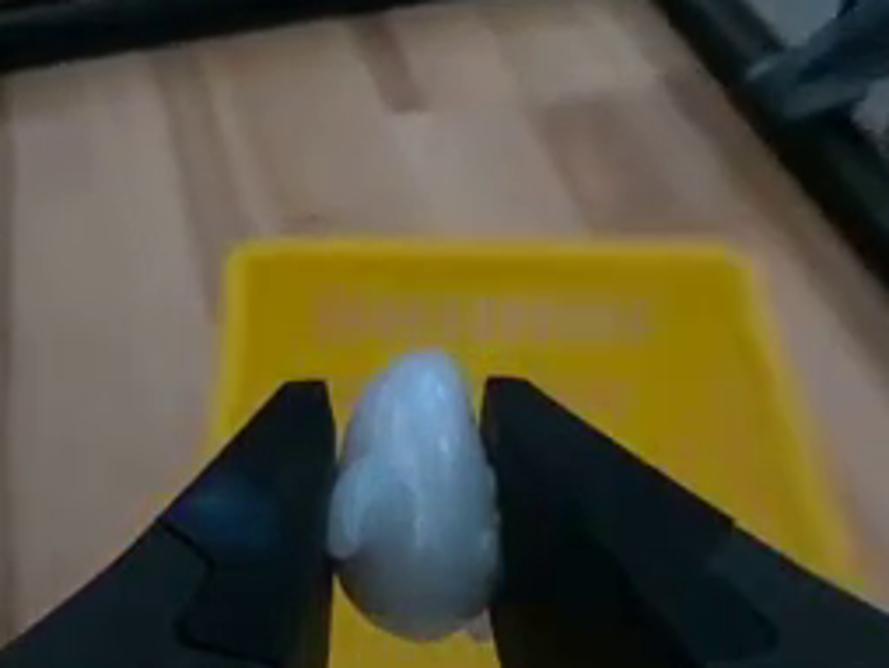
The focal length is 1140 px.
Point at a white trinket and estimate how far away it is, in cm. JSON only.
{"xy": [411, 494], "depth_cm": 9.4}
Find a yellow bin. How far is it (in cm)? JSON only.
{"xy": [628, 347], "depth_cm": 26.0}
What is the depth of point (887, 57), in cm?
33.5
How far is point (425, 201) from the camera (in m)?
0.339
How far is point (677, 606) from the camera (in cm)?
6.4
